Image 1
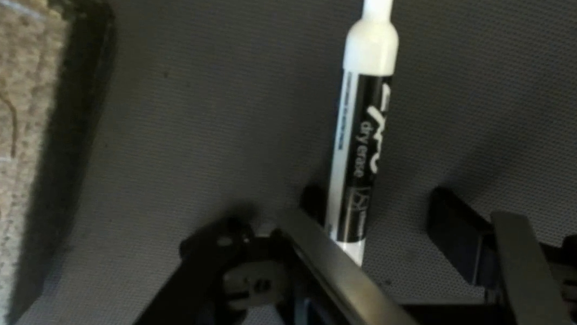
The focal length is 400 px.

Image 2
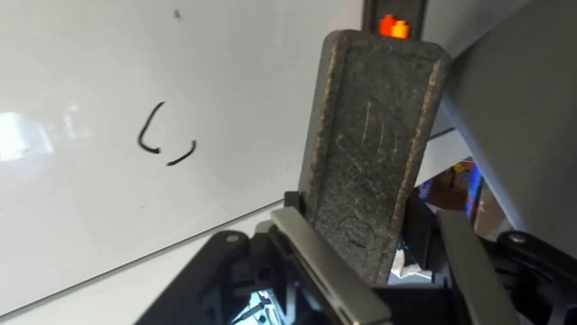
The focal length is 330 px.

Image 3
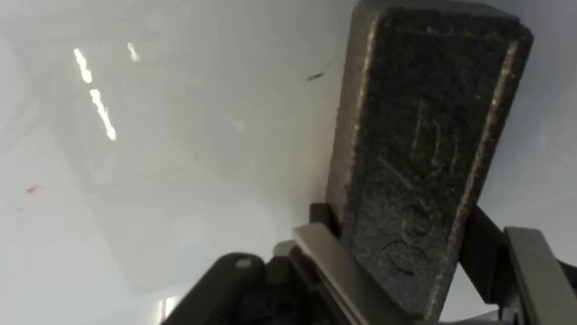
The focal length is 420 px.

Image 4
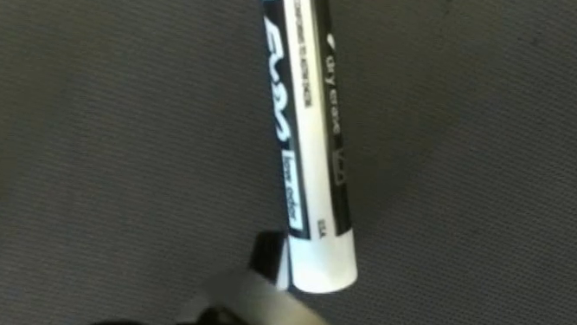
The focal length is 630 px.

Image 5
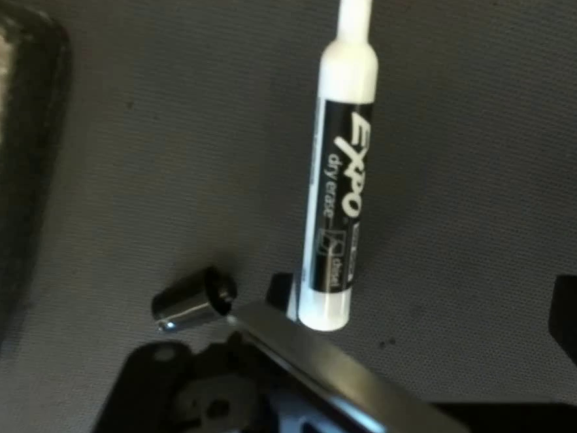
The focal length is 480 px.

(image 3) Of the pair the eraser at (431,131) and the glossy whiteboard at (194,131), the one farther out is the glossy whiteboard.
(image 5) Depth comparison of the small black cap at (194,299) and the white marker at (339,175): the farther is the small black cap.
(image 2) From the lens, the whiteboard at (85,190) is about 295 millimeters away.
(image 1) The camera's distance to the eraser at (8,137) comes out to 127 millimeters.
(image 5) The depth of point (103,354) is 203 millimeters.
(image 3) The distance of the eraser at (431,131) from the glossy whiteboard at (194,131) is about 83 millimeters.
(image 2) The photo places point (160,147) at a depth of 321 millimeters.
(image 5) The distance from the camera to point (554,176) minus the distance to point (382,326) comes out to -30 millimeters.
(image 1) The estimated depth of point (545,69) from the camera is 137 millimeters.
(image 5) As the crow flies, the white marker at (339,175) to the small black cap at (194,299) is 68 millimeters.
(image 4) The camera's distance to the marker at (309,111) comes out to 162 millimeters.
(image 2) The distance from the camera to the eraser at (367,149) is 142 millimeters.
